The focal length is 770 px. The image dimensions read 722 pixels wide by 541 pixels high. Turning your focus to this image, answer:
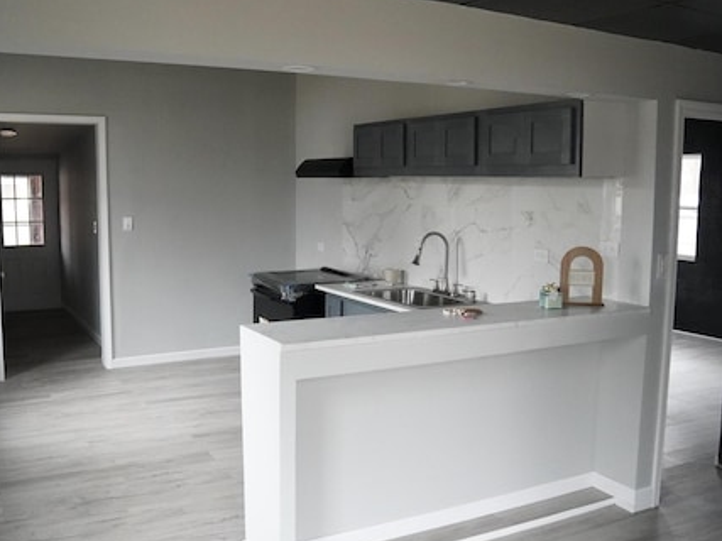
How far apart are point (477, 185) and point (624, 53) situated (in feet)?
5.20

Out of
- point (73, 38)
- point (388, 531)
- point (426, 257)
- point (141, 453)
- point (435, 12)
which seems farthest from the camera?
point (426, 257)

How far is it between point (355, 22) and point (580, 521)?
258 cm

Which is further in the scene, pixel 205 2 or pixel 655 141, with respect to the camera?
pixel 655 141

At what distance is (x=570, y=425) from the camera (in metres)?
4.03

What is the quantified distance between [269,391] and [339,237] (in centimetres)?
374

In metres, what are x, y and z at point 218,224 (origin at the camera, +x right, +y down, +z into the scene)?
(-1.27, -0.41, 6.82)

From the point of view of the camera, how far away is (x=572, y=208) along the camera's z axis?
429 cm

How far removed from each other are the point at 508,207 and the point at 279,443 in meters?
2.45

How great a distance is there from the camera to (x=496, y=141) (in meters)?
4.21

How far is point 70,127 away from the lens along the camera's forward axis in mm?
7698

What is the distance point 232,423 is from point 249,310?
2.01m

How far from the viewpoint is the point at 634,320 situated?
3.80 metres

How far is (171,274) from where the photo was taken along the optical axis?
6651mm

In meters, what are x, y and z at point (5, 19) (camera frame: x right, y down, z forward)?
(-1.02, -0.72, 2.20)

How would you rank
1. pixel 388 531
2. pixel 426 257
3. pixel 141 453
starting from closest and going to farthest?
pixel 388 531, pixel 141 453, pixel 426 257

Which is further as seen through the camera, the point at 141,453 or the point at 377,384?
the point at 141,453

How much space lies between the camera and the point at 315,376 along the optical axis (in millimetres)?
2963

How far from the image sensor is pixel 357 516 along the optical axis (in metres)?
3.44

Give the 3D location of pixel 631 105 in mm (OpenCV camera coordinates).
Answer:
(1317, -802, 3787)

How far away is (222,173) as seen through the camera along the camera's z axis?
6771 mm

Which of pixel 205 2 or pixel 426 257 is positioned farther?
pixel 426 257

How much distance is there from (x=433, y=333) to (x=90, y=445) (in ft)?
8.38
